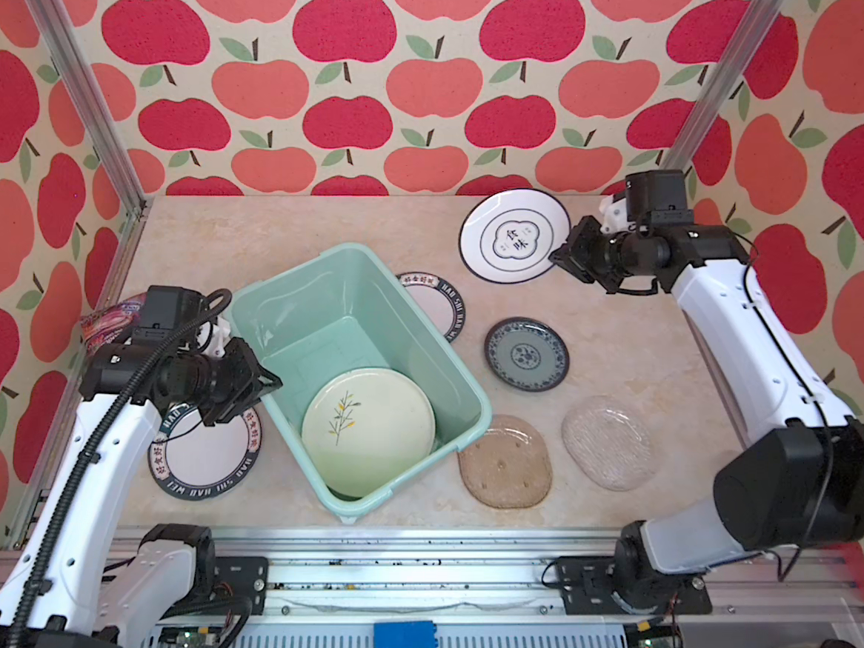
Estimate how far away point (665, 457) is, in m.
0.85
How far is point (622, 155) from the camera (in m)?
1.18
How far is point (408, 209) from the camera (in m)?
1.23
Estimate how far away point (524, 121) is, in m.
1.12
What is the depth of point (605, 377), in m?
0.97
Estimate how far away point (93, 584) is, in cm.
42.0
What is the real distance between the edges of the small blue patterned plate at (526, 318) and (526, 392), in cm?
14.3
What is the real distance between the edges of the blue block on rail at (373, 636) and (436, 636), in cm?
8.4
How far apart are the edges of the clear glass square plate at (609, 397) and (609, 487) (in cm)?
14.6
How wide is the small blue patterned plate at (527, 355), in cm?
15.1
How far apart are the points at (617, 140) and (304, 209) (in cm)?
69.3
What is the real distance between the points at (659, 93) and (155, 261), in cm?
106.7
